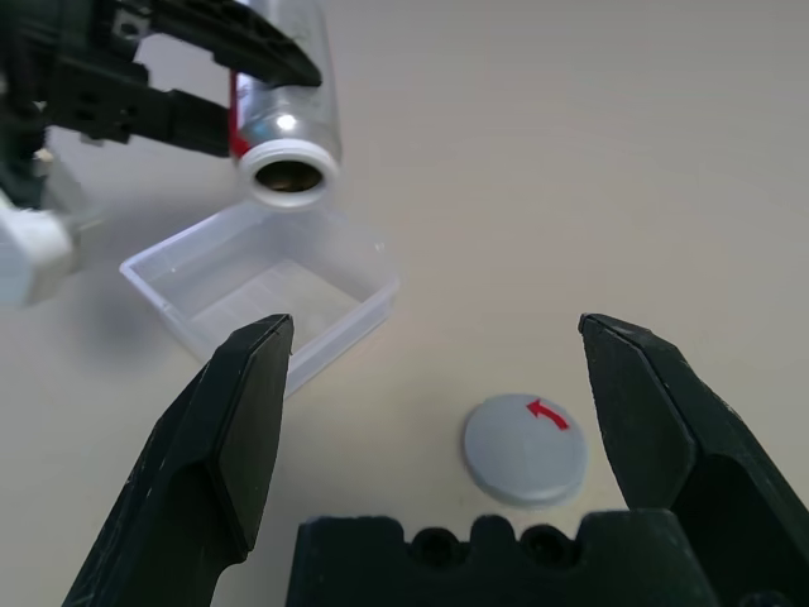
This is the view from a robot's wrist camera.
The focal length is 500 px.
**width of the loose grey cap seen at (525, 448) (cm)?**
5.0 cm

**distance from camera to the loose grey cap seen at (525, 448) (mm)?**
198 mm

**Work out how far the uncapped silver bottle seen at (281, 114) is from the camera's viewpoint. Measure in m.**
0.222 m

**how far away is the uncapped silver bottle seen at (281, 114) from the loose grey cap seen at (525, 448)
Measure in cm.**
17.7 cm

